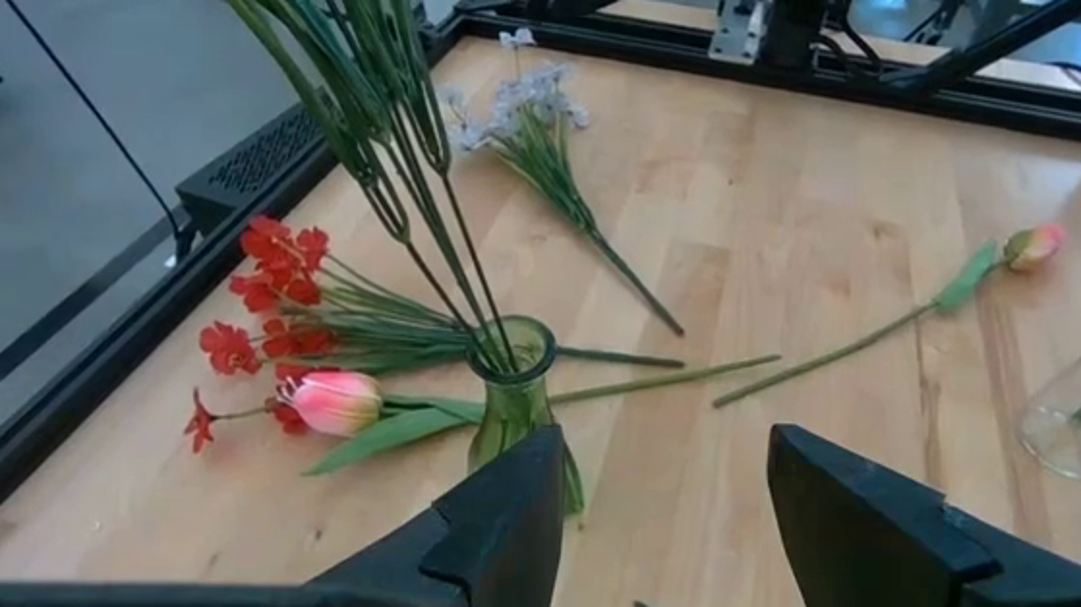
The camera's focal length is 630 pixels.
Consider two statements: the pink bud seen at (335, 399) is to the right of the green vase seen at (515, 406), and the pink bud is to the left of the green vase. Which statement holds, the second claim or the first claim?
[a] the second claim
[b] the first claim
[a] the second claim
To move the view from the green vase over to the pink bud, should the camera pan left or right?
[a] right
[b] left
[b] left
